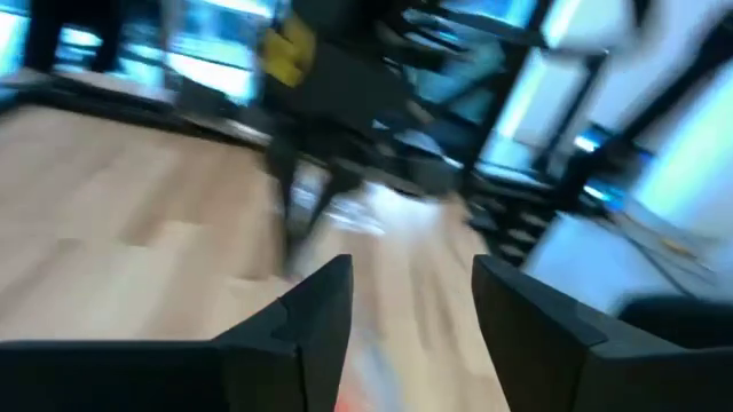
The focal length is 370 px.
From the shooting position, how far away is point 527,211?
74.4 centimetres

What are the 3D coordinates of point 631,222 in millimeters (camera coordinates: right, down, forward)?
(1955, 99, 2743)

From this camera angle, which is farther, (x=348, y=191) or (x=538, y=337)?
(x=348, y=191)

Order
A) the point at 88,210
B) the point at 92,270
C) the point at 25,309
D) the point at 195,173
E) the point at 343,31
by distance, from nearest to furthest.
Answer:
the point at 343,31 < the point at 25,309 < the point at 92,270 < the point at 88,210 < the point at 195,173

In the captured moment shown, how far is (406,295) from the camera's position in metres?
0.46

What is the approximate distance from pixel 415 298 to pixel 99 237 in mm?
365

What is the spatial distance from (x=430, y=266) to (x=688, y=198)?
3.15m

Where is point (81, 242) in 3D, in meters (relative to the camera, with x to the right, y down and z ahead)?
(-0.305, 0.035, 0.389)

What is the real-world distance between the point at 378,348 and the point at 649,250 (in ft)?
9.16

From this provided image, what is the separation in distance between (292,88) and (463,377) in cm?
32.8

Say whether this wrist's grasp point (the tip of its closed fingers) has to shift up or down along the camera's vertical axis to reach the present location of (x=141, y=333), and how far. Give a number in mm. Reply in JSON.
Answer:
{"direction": "down", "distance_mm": 91}

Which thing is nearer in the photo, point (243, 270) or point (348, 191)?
point (348, 191)

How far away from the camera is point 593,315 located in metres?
0.07

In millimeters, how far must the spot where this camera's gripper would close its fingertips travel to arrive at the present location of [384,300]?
344

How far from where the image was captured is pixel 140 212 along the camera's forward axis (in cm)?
44.8

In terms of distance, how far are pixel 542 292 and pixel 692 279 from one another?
2.96 metres

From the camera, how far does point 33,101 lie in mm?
580

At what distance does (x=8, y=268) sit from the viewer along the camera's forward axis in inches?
13.48

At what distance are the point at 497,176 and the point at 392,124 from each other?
1.828 ft

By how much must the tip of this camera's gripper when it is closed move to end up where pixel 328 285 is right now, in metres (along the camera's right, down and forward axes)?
(-0.019, -0.002, -0.028)

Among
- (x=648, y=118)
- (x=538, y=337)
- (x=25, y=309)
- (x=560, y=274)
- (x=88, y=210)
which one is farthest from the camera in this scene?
(x=560, y=274)

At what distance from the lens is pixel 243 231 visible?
472 mm

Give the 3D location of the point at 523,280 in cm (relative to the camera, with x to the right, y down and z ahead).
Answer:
(3.5, 1.6, 8.3)

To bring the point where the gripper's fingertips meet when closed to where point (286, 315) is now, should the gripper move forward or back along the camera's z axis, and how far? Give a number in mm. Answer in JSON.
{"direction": "back", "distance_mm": 42}

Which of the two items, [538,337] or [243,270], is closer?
[538,337]

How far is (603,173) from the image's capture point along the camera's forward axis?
2.282ft

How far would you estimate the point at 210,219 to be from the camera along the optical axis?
47.3cm
